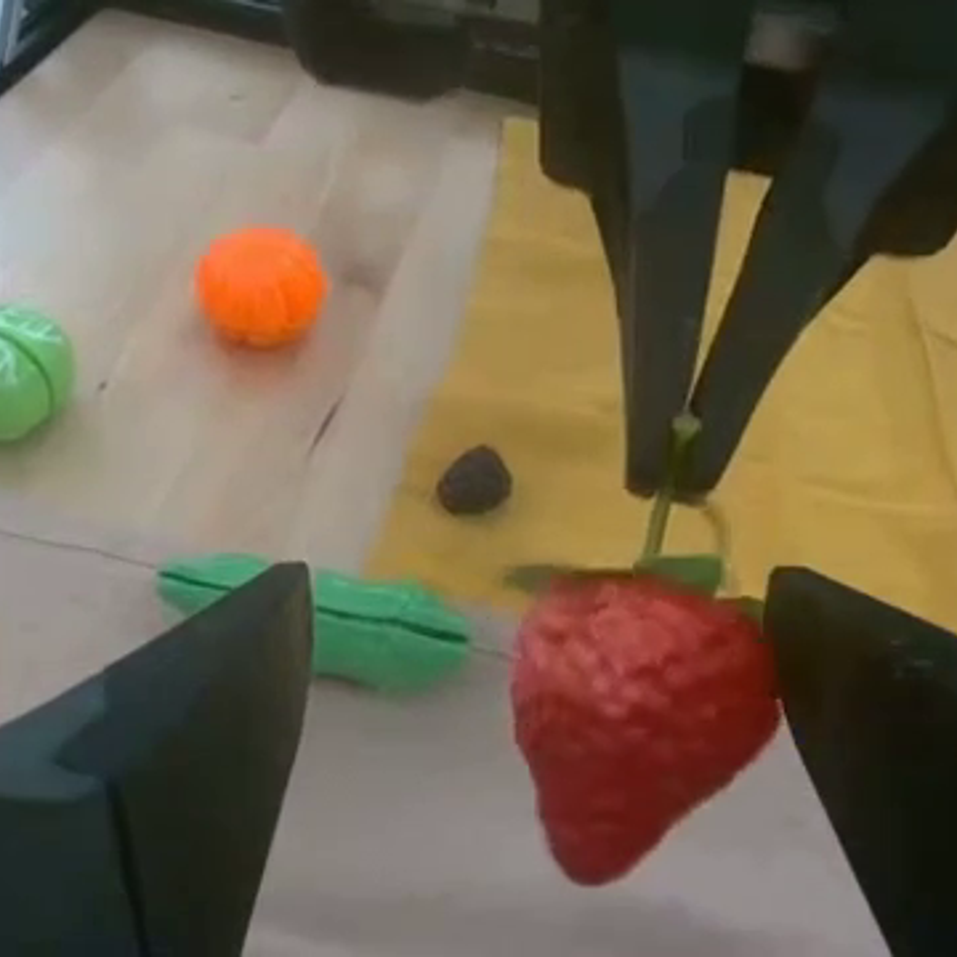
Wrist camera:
**Question:** Is the red strawberry at pixel (647,705) narrow enough to fit in a gripper that opens to 5.6 cm? Return a boolean.
**Answer:** true

**Question:** The red strawberry at pixel (647,705) is fixed. To meet it, should the small dark ball go farther from the camera or closer to the camera? Reply with one of those two words.
**Answer:** closer

**Question:** If the small dark ball were slid to the red strawberry at pixel (647,705), which way would it move in the image, down or up?
**Answer:** down

